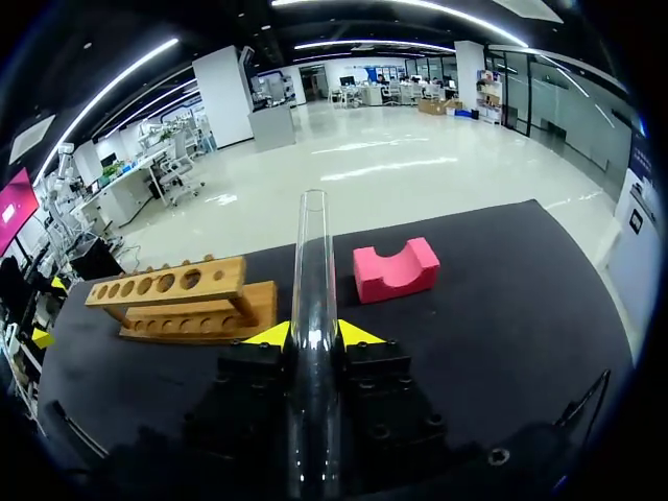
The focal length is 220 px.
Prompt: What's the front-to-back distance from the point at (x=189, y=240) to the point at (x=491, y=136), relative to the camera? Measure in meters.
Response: 1.18 metres

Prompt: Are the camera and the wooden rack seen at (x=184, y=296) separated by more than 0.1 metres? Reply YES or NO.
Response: YES

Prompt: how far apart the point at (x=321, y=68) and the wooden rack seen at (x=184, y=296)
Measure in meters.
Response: 6.79 metres

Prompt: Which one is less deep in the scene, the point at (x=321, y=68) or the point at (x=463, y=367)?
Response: the point at (x=463, y=367)

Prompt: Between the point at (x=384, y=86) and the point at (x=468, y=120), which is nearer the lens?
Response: the point at (x=468, y=120)

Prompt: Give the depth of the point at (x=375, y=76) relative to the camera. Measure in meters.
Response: 4.91 metres

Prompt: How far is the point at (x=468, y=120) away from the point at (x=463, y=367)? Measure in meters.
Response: 5.89 metres

